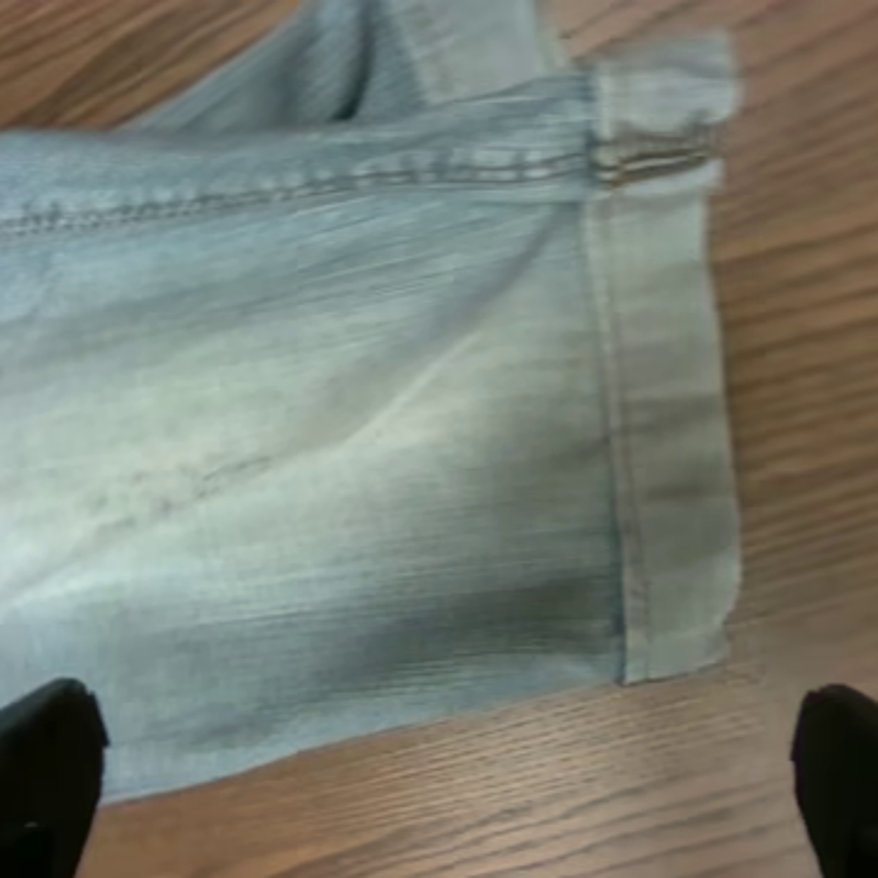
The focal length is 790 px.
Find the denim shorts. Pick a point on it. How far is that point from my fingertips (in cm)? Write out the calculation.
Where the fingertips would meet: pixel (445, 726), depth ≈ 9.5 cm
Denim shorts: pixel (201, 406), depth ≈ 25.4 cm
Forward = object depth − fingertip depth = 25.4 − 9.5 = 15.9 cm
Right of the fingertips ≈ -7.9 cm
Down from the fingertips ≈ -4.4 cm
Straight-line distance = √(forward² + right² + down²) = √(15.9² + (-7.9)² + (-4.4)²) = 18.3 cm
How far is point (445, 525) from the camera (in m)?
0.26
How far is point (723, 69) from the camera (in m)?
0.21
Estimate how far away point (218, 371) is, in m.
0.25
